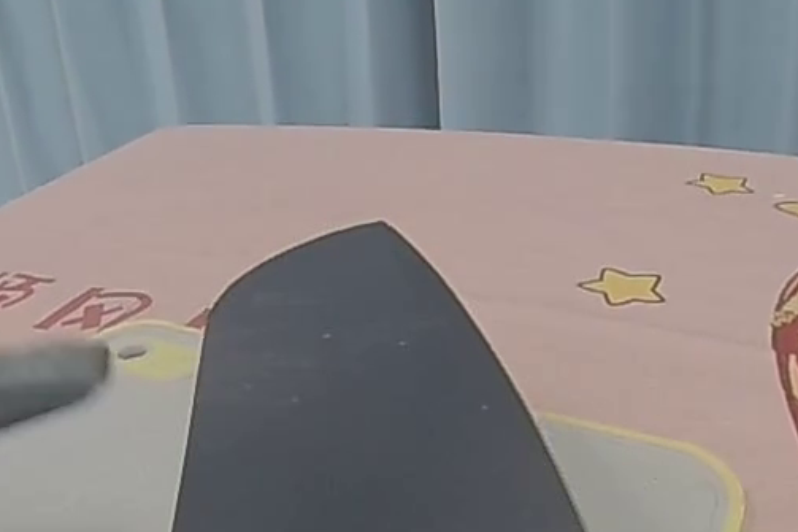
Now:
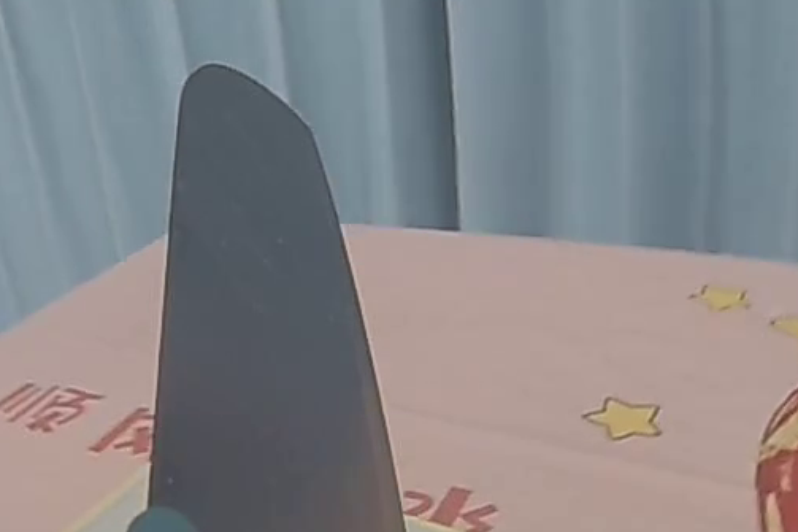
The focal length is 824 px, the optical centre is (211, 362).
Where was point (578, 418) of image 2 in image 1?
[572, 285]
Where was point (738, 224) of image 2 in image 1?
[728, 153]
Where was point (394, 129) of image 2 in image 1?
[373, 54]
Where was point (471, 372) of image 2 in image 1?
[455, 246]
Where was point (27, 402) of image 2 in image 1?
out of view
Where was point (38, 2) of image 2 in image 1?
out of view
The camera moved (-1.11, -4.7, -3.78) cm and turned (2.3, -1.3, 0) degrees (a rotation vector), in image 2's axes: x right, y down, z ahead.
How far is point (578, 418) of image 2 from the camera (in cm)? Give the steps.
Match in image 1: (572, 285)
Lens distortion: too large to triangulate
Depth by eye ≈ 37.9 cm
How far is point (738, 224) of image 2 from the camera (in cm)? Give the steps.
Match in image 1: (728, 153)
Lens distortion: too large to triangulate
Depth by eye ≈ 93.7 cm
